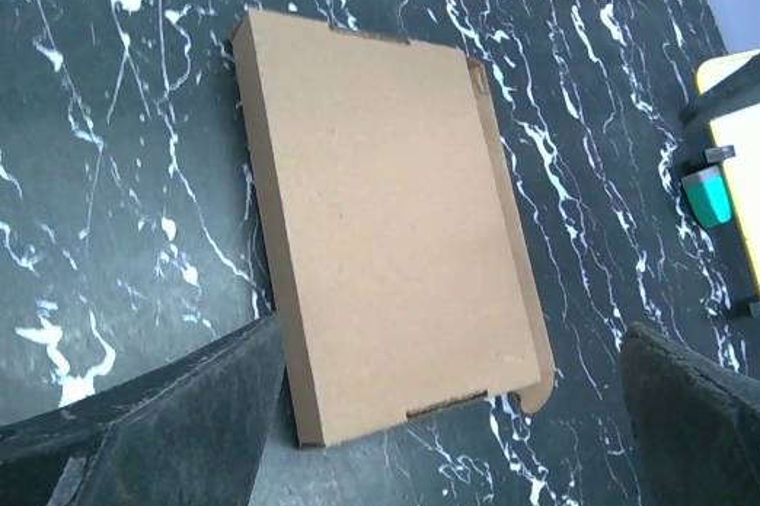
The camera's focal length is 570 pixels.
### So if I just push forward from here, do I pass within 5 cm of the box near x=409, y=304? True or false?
False.

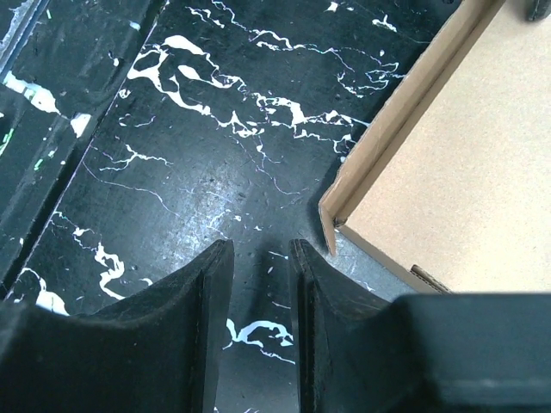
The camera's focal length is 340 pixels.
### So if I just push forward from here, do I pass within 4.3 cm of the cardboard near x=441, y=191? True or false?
False.

